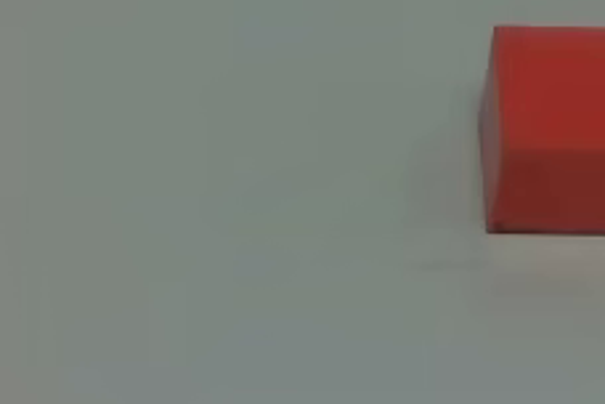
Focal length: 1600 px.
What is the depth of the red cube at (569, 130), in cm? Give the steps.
Physical size ≈ 5.1 cm
Edge pixels: (569, 27), (569, 235)
Size in pixels = 235 - 27 = 208 px
Distance from the camera = focal length · physical size / size in pixels = 1600 · 5.1 / 208 = 39.2 cm
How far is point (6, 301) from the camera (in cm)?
38.1
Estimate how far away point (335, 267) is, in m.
0.395
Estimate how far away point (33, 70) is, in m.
0.428
